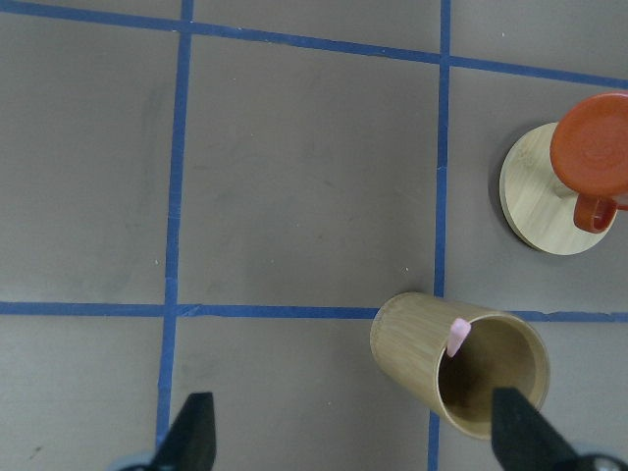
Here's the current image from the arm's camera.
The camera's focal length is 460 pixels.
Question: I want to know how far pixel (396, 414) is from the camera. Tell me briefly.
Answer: Depth: 410mm.

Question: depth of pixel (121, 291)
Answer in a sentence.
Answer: That's 370mm.

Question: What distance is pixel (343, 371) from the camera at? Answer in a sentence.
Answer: The depth is 402mm.

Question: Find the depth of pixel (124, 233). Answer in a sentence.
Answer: The depth is 371mm.

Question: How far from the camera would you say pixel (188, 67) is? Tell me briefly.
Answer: Somewhere near 384mm.

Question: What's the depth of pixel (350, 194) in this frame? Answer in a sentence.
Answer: It's about 407mm away.

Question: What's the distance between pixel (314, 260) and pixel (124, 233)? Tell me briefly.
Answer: About 159mm apart.

